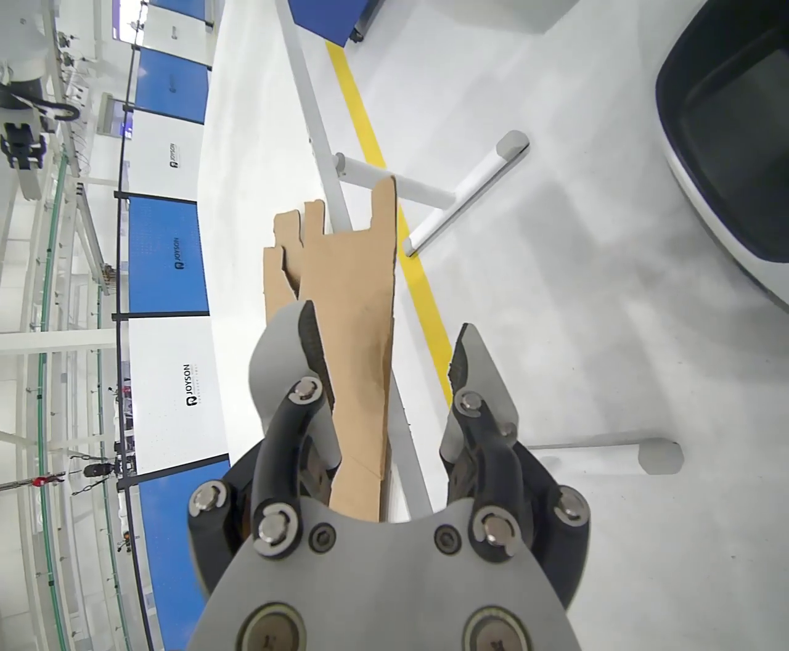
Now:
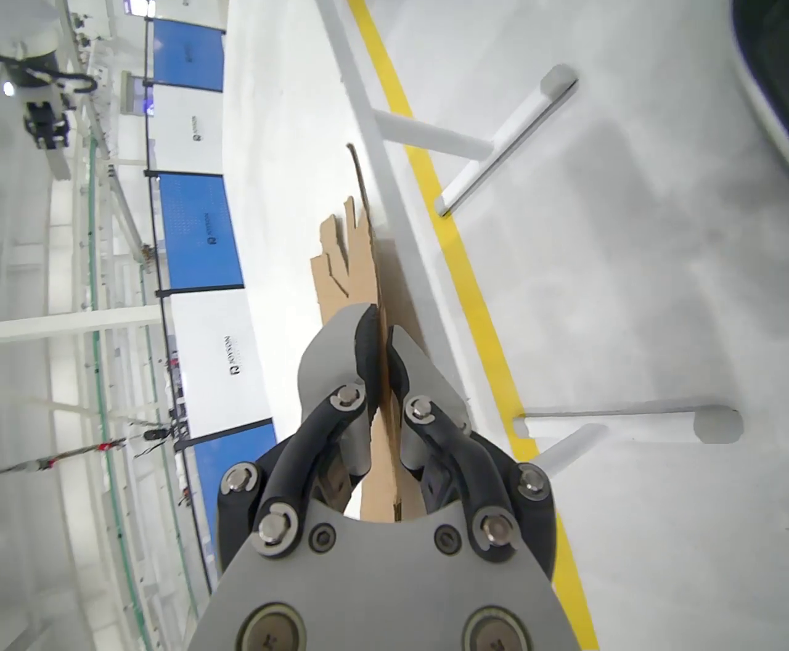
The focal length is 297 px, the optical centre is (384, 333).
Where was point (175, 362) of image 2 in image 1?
[126, 391]
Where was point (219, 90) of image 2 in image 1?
[200, 122]
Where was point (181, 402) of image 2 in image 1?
[129, 434]
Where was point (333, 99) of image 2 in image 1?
[302, 152]
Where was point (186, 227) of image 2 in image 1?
[153, 250]
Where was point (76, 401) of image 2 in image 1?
[13, 429]
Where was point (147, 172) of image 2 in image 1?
[117, 194]
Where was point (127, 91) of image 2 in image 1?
[106, 113]
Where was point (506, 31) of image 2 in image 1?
[469, 98]
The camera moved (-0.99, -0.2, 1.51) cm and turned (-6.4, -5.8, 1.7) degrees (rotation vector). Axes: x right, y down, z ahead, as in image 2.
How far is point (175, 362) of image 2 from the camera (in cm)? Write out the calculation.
In image 1: (126, 391)
Lens distortion: too large to triangulate
Depth by eye ≈ 265.6 cm
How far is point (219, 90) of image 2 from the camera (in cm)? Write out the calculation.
In image 1: (200, 122)
Lens distortion: too large to triangulate
Depth by eye ≈ 366.5 cm
